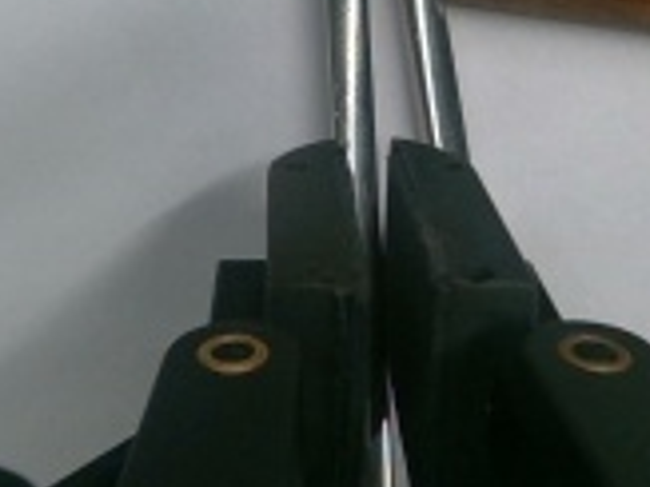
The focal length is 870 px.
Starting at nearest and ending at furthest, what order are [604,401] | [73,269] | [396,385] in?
[604,401]
[396,385]
[73,269]

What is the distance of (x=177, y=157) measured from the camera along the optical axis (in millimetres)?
117

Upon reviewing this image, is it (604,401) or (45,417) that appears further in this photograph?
(45,417)

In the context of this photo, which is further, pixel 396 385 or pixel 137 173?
pixel 137 173

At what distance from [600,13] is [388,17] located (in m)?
0.031

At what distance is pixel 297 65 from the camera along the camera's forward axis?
0.407 ft

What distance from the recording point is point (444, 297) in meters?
0.076

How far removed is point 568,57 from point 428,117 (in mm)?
25

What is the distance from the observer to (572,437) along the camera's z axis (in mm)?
64

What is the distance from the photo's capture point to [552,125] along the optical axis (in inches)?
5.02

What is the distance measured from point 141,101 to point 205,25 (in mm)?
15

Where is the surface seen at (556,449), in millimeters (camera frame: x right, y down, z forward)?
(17, 15, 66)

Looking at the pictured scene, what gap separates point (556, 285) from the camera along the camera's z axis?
4.75 inches

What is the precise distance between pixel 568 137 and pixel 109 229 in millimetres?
67

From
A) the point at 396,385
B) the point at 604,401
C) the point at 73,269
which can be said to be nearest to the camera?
the point at 604,401

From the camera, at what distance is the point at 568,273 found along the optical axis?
12.1cm

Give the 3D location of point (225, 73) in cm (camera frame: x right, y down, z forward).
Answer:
(-1.4, -2.4, 12.2)

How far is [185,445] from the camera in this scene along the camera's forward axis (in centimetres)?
6.2

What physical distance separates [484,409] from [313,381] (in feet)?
0.051

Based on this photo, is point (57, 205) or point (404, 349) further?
point (57, 205)

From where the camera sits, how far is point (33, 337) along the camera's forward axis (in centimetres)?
10.8

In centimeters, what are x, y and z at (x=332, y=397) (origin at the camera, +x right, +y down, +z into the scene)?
(0.1, 1.4, 8.0)
